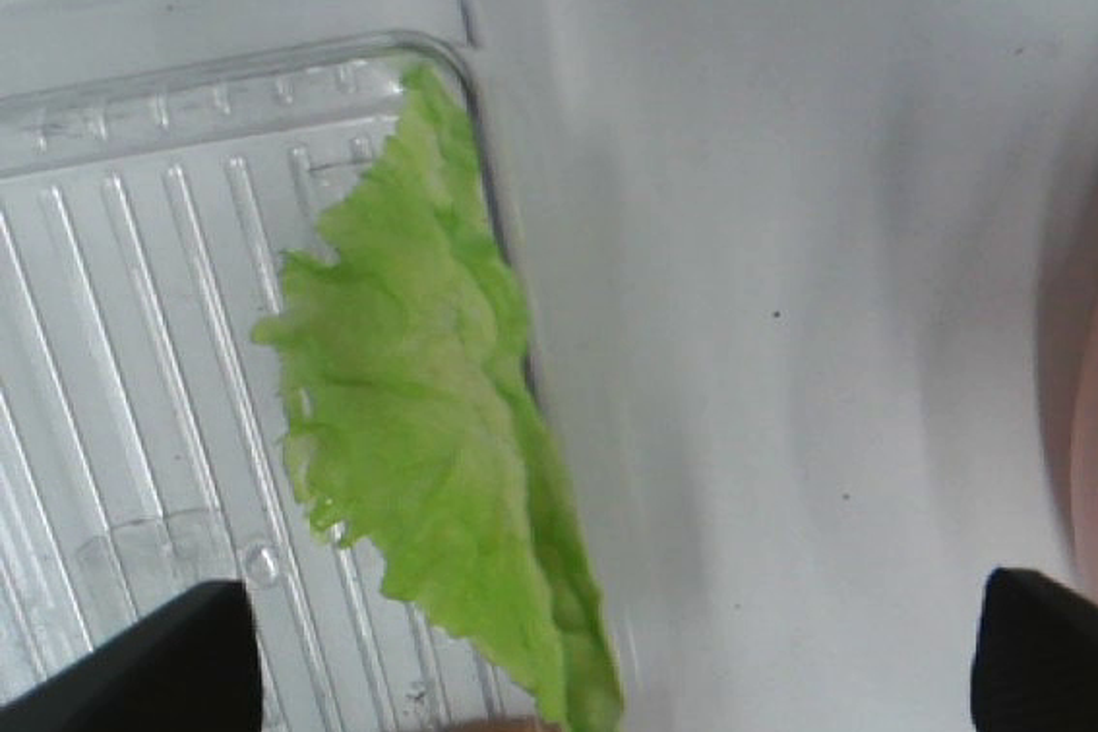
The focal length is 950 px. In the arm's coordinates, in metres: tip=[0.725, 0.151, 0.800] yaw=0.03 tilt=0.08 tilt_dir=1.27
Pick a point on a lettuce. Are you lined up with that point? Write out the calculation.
Lettuce: pixel (419, 448)
Going straight down, the gripper lands at: (600, 456)
Error right in the picture ~ -0.032 m
Error up in the picture ~ 0.007 m
Picture right, in the arm's axes = (cos(yaw), sin(yaw)) = (cos(0.03), sin(0.03)) = (1.000, 0.030)
Picture up, in the arm's axes = (-sin(yaw), cos(yaw)) = (-0.030, 1.000)
Move = error right * picture right + error up * picture up = -0.032 * (1.000, 0.030) + 0.007 * (-0.030, 1.000) = (-0.032, 0.006) m
New position = tip + move = (0.725, 0.151) + (-0.032, 0.006) = (0.693, 0.157) m
Distance to move = sqrt((-0.032)**2 + 0.006**2) = 0.033 m
Lined up (within 0.02 m)? 0.033 >= 0.02, so no
